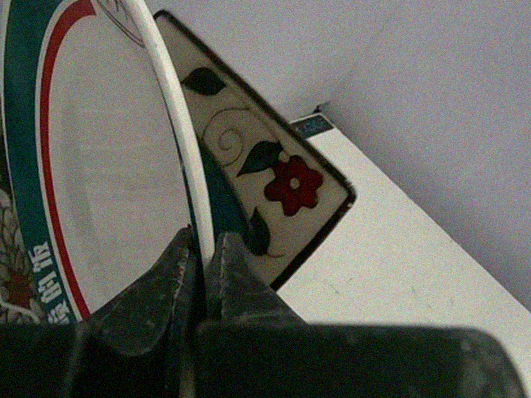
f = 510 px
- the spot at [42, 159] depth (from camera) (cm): 23.0
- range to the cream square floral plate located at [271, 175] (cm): 34.4
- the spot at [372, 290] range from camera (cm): 60.2
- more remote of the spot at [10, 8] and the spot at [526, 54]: spot at [526, 54]
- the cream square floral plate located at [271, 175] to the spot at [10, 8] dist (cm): 19.1
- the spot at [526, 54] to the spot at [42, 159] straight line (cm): 67.2
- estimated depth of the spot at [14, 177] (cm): 24.5
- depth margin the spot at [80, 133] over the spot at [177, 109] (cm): 8.4
